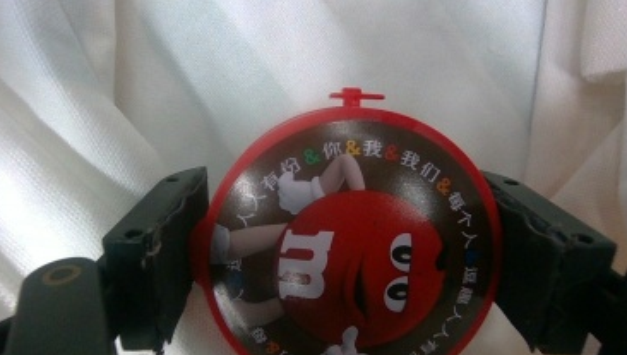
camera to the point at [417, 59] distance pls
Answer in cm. 14.6 centimetres
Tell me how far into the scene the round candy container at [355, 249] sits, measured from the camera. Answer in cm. 6.8 centimetres
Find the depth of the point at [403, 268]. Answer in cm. 7.0 centimetres
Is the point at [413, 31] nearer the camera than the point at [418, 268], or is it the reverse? the point at [418, 268]
